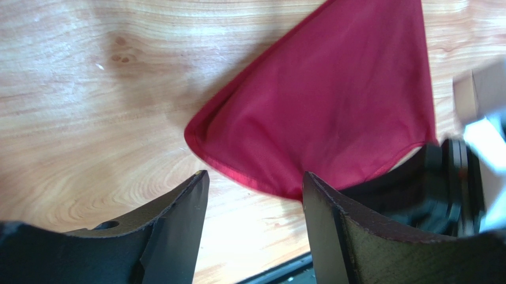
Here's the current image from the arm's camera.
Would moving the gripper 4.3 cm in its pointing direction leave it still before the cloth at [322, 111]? yes
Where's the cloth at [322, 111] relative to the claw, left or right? right
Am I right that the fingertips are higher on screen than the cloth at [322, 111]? no
